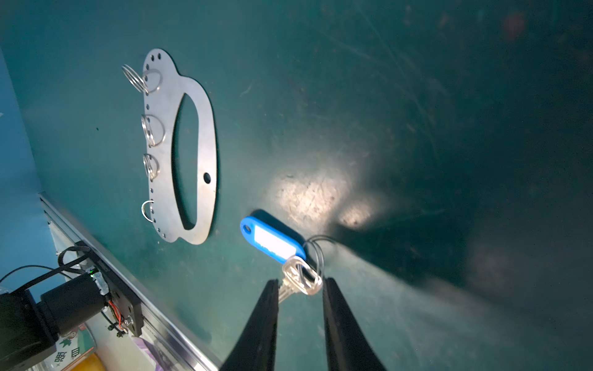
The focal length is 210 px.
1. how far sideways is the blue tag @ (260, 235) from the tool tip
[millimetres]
Left: 23 mm.
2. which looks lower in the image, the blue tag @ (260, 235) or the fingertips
The fingertips.
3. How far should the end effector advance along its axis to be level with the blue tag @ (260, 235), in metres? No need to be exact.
0.04 m.
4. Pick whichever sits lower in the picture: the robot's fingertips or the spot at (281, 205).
The robot's fingertips.
